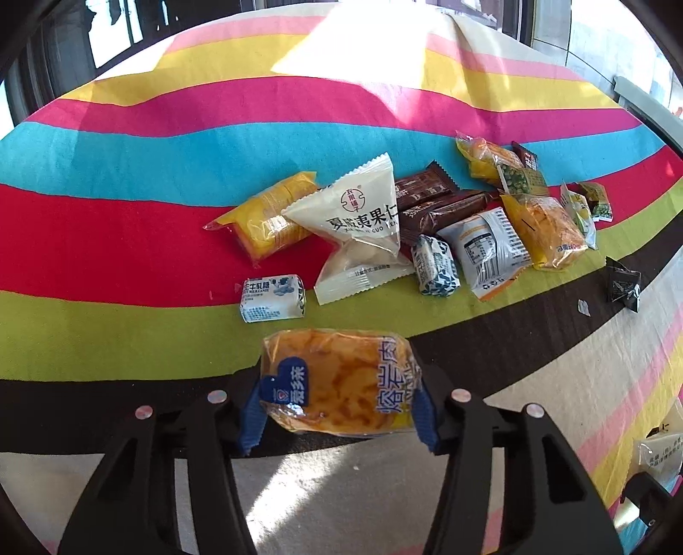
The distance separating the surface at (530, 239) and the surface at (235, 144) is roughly 21.6 cm.
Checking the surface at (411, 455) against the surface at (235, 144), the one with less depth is the surface at (411, 455).
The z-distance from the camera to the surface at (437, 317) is 13.7 cm.
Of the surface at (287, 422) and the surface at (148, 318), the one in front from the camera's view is the surface at (287, 422).
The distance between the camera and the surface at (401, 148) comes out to 19.5 cm.
